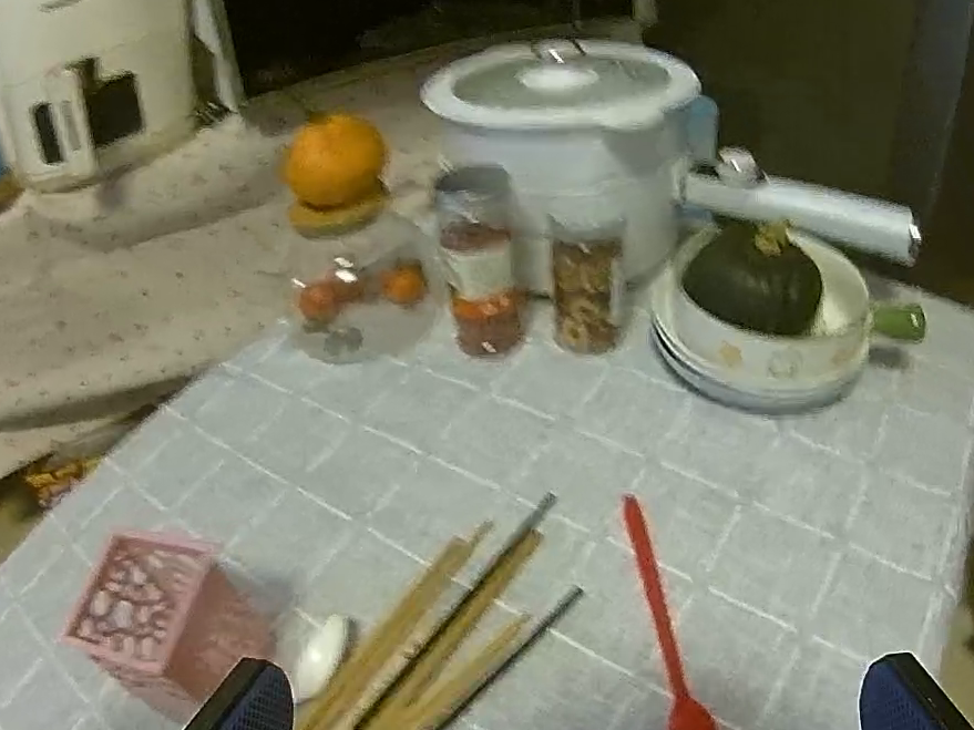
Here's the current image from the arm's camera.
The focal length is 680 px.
From this photo, how wide is the squash located at (750, 275)? Roughly is fine. Tell me briefly. -> Width-wise, the squash located at (750, 275) comes in at 9 centimeters.
Distance of the squash located at (750, 275) from the lens? Roughly is fine. Tell me briefly. -> The camera is separated from the squash located at (750, 275) by 44 centimeters.
